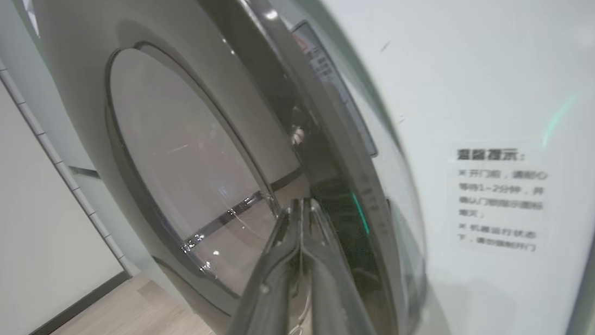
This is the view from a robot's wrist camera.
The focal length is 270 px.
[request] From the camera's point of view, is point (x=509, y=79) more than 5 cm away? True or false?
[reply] True.
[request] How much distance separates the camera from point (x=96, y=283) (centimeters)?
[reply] About 119.1 cm.
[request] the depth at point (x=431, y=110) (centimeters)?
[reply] About 9.4 cm.
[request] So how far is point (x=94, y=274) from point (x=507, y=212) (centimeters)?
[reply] About 155.8 cm.
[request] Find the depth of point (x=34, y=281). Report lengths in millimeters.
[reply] About 1035 mm.
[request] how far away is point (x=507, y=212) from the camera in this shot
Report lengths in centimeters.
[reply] About 9.4 cm.
